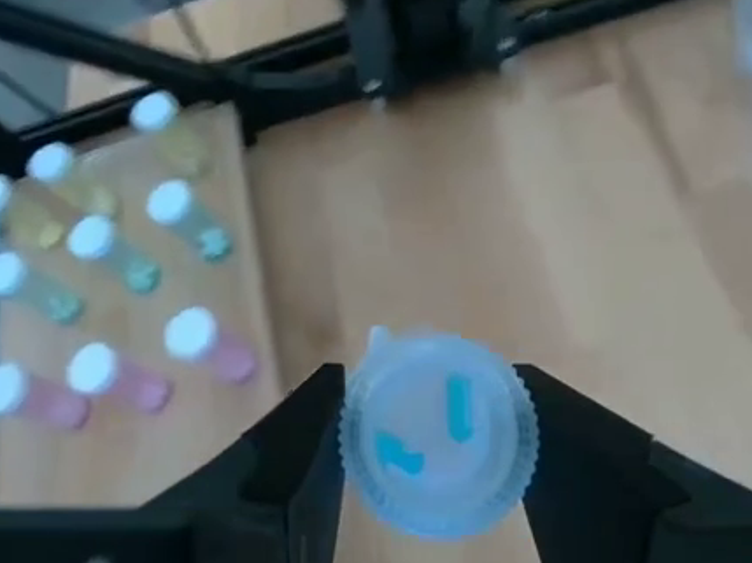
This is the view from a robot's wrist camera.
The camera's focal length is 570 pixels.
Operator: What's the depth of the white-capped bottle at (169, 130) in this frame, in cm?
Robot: 39.9
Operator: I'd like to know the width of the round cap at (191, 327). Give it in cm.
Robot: 2.8
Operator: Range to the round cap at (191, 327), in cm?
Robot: 29.3
